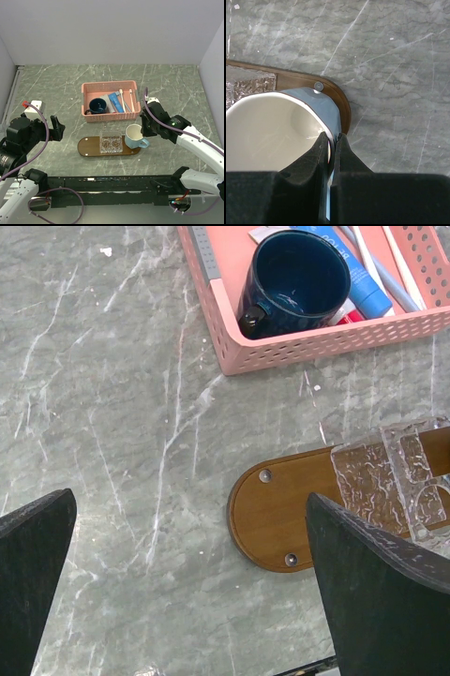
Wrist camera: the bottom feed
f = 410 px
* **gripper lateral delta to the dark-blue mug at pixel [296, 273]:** 9.3 centimetres to the right
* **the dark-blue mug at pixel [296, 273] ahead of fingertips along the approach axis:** 30.9 centimetres
